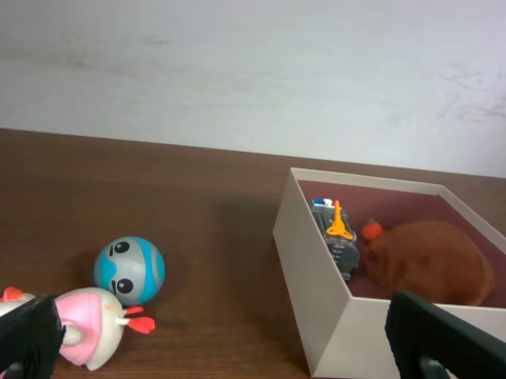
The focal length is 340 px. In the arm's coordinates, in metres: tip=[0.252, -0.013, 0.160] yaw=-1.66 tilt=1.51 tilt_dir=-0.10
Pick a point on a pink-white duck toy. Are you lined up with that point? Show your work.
Pink-white duck toy: pixel (92, 312)
Going straight down, the gripper lands: below the picture
Offset right in the picture ≈ -0.074 m
Offset up in the picture ≈ 0.096 m
Picture right, in the arm's axes = (cos(yaw), sin(yaw)) = (cos(-1.66), sin(-1.66)) = (-0.089, -0.996)
Picture up, in the arm's axes = (-sin(yaw), cos(yaw)) = (0.996, -0.089)
Move = offset right × picture right + offset up × picture up = -0.074 × (-0.089, -0.996) + 0.096 × (0.996, -0.089) = (0.102, 0.065) m
New position = tip + move = (0.252, -0.013) + (0.102, 0.065) = (0.354, 0.052) m
Distance to move = √(0.102² + 0.065²) = 0.121 m
Lined up (within 0.02 m)? 0.121 ≥ 0.02, so no
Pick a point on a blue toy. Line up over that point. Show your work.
Blue toy: pixel (129, 272)
Going straight down, the gripper lands: below the picture
Offset right in the picture ≈ -0.059 m
Offset up in the picture ≈ 0.137 m
Picture right, in the arm's axes = (cos(yaw), sin(yaw)) = (cos(-1.66), sin(-1.66)) = (-0.089, -0.996)
Picture up, in the arm's axes = (-sin(yaw), cos(yaw)) = (0.996, -0.089)
Move = offset right × picture right + offset up × picture up = -0.059 × (-0.089, -0.996) + 0.137 × (0.996, -0.089) = (0.142, 0.047) m
New position = tip + move = (0.252, -0.013) + (0.142, 0.047) = (0.394, 0.034) m
Distance to move = √(0.142² + 0.047²) = 0.150 m
Already lined up (within 0.02 m)? 0.150 ≥ 0.02, so no
